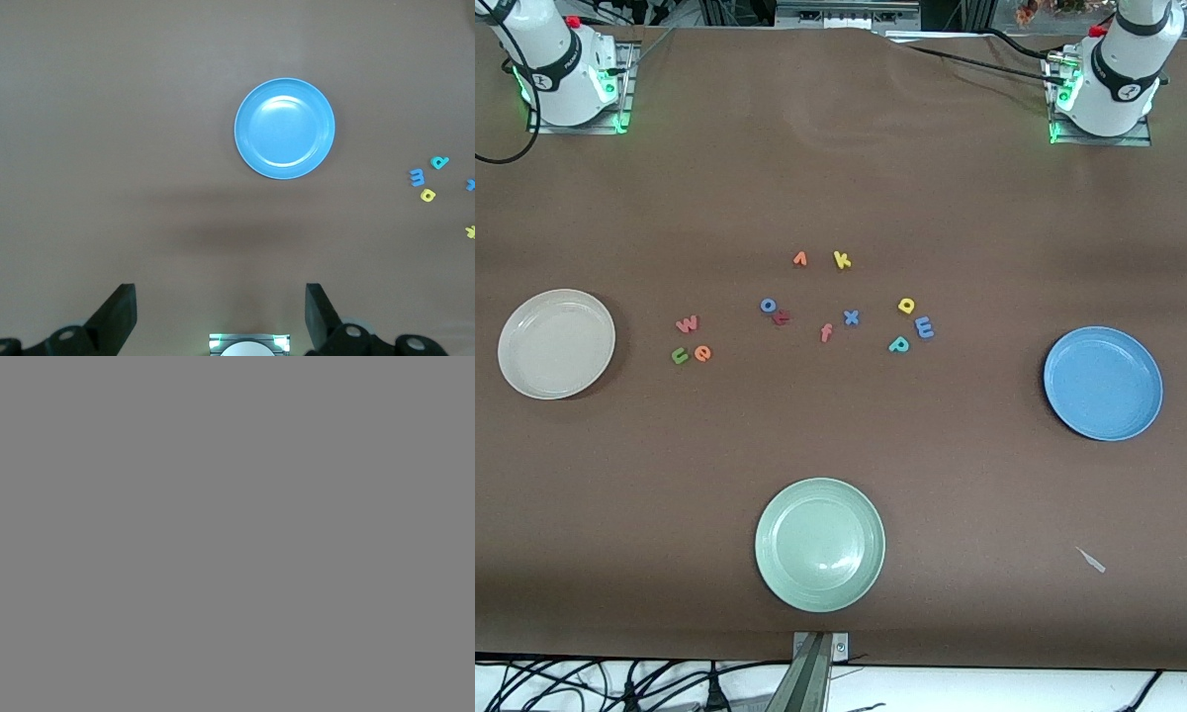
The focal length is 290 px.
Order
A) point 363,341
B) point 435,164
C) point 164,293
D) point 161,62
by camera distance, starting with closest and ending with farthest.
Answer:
point 363,341, point 161,62, point 435,164, point 164,293

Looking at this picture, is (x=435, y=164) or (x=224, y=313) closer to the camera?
(x=435, y=164)

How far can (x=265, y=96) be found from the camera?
0.57 meters

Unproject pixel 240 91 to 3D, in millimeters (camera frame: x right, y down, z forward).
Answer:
(1, -179, 573)

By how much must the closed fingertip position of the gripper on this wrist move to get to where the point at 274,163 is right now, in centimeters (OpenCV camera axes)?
(8.1, -10.1, 43.0)

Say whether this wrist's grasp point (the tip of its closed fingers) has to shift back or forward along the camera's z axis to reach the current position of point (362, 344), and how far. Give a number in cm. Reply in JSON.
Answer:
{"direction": "back", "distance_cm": 6.8}

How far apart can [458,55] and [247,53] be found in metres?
0.42

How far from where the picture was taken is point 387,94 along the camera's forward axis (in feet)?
1.90

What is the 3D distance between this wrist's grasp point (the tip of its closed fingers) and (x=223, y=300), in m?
0.55

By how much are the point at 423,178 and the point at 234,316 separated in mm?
525

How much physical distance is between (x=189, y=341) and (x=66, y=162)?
499mm

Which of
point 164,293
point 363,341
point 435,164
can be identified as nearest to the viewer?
point 363,341

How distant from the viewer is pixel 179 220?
627 mm

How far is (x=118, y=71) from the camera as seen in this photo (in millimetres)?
562

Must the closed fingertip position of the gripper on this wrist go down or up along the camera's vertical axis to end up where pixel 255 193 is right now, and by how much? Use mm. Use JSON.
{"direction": "up", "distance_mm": 35}

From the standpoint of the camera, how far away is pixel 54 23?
0.54 m

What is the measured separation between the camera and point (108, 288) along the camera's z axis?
25.88 inches

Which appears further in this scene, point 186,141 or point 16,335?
point 16,335

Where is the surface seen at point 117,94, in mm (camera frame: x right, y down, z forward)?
(-246, -172, 572)

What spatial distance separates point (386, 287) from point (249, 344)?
348mm

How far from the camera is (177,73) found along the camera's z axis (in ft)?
1.85

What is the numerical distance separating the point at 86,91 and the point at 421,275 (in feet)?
2.74

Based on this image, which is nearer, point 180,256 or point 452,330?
point 180,256

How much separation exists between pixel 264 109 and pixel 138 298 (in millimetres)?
514

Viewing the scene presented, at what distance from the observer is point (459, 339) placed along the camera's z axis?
27.50 inches

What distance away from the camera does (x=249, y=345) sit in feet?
2.22

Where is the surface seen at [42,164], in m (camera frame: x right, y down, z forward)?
(-0.414, -0.034, 0.599)
